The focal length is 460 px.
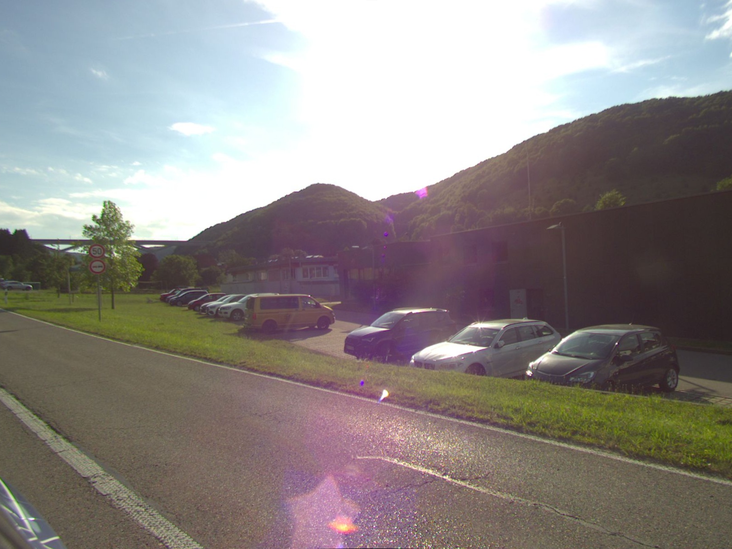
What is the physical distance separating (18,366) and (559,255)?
22.0m

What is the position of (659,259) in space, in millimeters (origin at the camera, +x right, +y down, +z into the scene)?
(12443, -636, 19062)

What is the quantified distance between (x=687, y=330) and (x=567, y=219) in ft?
23.7

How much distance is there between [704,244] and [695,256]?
0.57 meters

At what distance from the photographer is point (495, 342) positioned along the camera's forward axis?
11353 mm

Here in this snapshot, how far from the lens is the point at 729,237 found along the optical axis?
16.9 meters

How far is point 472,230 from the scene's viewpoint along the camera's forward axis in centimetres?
2852

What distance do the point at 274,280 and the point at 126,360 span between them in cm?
6039

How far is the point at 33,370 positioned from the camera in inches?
312

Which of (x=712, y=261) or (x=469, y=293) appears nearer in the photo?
(x=712, y=261)

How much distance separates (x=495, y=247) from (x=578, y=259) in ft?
18.9

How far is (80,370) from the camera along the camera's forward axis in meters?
7.90

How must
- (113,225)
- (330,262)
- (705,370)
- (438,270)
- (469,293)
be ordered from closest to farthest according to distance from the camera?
(705,370) → (469,293) → (438,270) → (113,225) → (330,262)

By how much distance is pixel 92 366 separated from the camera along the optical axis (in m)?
8.35

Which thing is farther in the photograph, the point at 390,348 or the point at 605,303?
the point at 605,303

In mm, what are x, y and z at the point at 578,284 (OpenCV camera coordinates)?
(10529, 468, 22384)

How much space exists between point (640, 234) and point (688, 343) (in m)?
5.24

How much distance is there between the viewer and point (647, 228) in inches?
765

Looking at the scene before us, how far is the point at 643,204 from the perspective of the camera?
1956 centimetres

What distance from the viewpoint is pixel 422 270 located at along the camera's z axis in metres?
32.9

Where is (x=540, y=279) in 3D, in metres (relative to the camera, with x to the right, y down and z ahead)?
(9.38, 0.28, 24.32)

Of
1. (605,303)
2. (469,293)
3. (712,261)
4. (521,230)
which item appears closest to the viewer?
(712,261)
